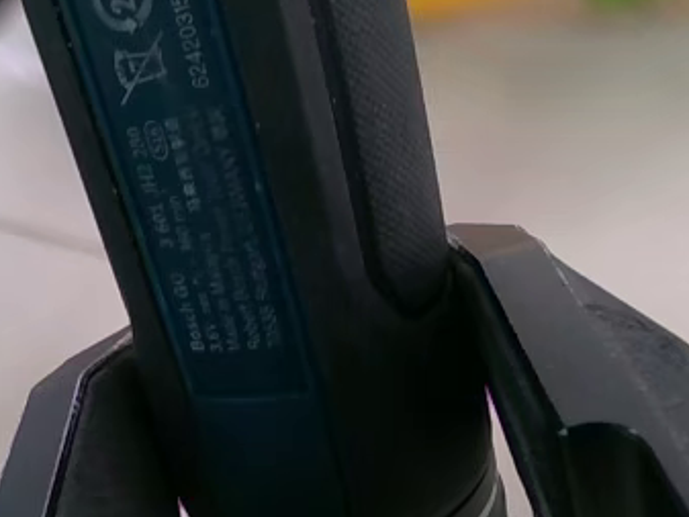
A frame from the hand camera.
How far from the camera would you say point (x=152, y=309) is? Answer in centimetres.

7.1 cm from the camera.

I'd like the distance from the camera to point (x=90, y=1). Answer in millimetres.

Looks like 61 mm.

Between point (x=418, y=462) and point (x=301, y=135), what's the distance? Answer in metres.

Approximately 0.034 m.

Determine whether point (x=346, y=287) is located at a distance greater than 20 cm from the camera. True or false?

False

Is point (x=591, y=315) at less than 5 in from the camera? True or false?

True

